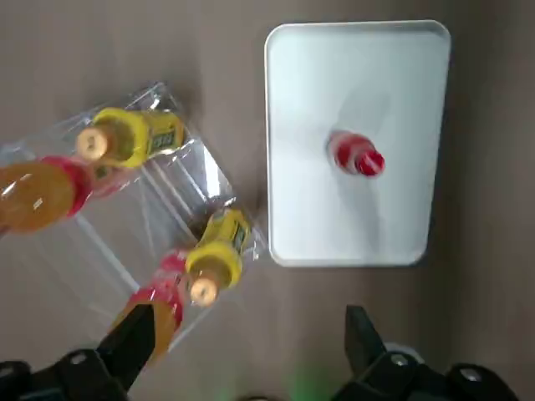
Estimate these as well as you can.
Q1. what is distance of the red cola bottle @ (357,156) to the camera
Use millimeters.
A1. Roughly 365 mm from the viewpoint.

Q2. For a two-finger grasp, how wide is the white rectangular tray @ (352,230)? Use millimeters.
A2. I'd say 275 mm.

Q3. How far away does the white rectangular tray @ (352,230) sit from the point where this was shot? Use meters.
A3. It's 0.560 m away.

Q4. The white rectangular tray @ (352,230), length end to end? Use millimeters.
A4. 393 mm.

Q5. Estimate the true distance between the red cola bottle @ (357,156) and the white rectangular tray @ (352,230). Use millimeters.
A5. roughly 224 mm

